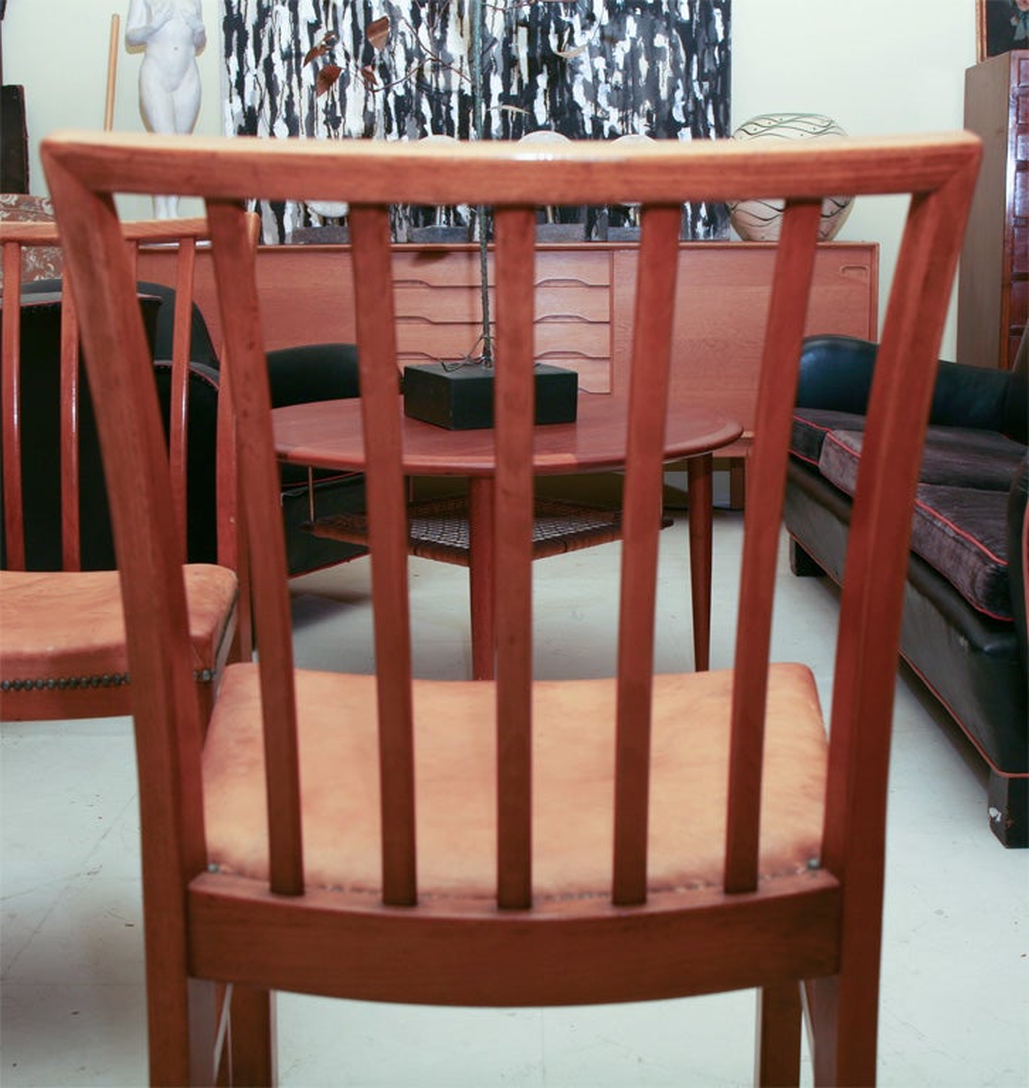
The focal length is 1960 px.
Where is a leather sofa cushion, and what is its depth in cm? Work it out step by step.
Location: (953, 507)
Endpoints: (855, 431), (1011, 618)
Span in pixels = √((1011 − 855)² + (618 − 431)²) = 244 px
True span ≈ 42.3 cm
Distance from the camera = focal length × true span / span in pixels = 1960 × 42.3 / 244 = 339.8 cm
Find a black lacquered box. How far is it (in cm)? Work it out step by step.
Location: (476, 395)
Endpoints: (404, 394), (576, 395)
Span in pixels = √((576 − 404)² + (395 − 394)²) = 172 px
True span ≈ 30.7 cm
Distance from the camera = focal length × true span / span in pixels = 1960 × 30.7 / 172 = 349.8 cm
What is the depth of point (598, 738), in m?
2.238
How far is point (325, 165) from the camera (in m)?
1.890
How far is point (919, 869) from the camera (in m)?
3.046
